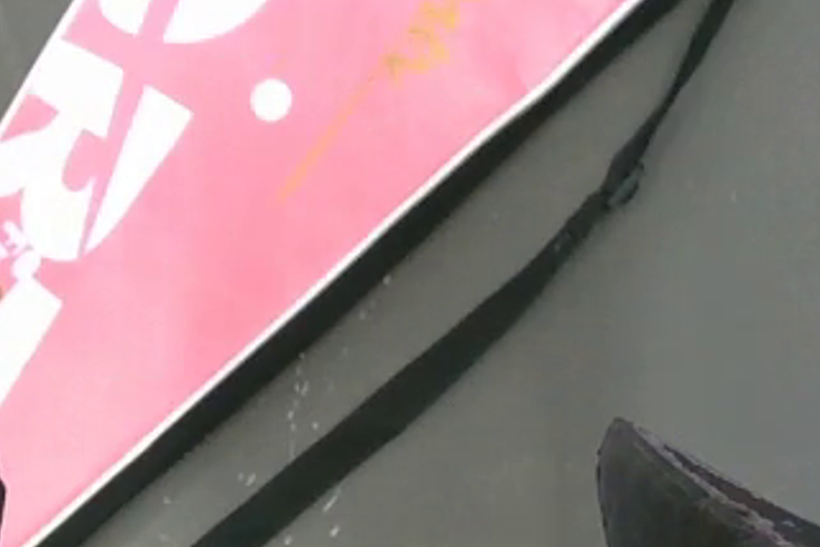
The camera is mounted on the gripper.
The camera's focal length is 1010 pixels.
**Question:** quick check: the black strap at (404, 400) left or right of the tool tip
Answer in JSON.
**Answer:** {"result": "right"}

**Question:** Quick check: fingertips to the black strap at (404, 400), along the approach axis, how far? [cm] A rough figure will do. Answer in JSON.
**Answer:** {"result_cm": 13}

